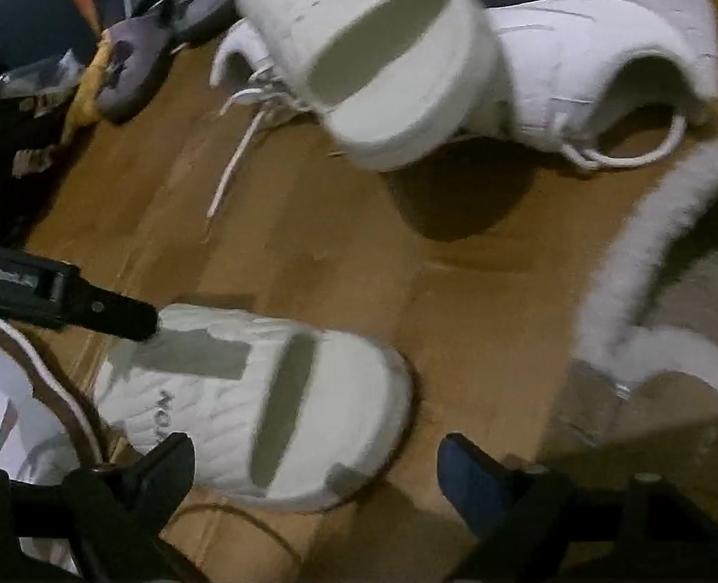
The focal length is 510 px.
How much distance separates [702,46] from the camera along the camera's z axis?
0.707 ft

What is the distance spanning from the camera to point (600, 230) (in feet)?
0.881

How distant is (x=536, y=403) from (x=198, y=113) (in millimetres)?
509

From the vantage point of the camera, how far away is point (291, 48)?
9.53 inches

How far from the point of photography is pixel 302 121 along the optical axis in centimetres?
45.9

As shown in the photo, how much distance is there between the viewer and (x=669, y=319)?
225 millimetres

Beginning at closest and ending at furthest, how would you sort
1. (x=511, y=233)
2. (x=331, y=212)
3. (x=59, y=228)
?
(x=511, y=233) → (x=331, y=212) → (x=59, y=228)

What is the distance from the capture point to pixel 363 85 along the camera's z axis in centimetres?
24.5

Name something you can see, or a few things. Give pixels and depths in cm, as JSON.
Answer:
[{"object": "fur-lined slipper", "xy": [711, 298], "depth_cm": 21.8}]

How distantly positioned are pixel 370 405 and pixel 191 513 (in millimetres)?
155

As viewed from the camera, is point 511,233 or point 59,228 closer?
point 511,233

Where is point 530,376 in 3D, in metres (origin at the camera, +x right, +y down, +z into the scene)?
(0.086, 0.041, 0.250)

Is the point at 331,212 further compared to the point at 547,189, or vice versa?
the point at 331,212

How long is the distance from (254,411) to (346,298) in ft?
0.374

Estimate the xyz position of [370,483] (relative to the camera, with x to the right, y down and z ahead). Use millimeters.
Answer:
(7, 100, 263)

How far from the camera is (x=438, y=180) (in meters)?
0.345

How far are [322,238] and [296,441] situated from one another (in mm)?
161

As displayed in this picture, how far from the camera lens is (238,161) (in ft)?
1.559
